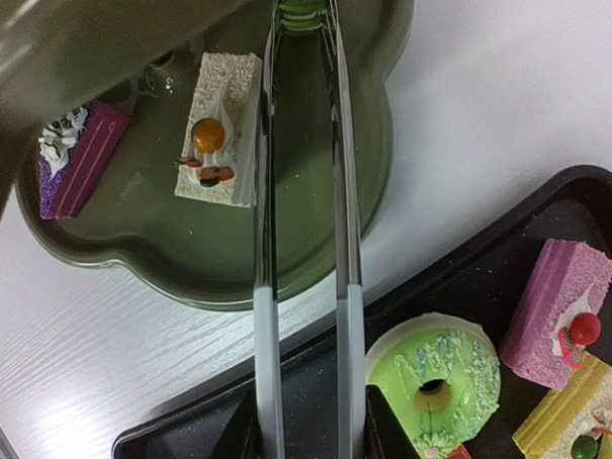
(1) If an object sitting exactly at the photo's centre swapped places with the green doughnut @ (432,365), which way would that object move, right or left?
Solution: Right
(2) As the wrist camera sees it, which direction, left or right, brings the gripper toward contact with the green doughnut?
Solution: Right
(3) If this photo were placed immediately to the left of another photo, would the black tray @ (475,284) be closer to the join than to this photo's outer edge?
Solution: Yes
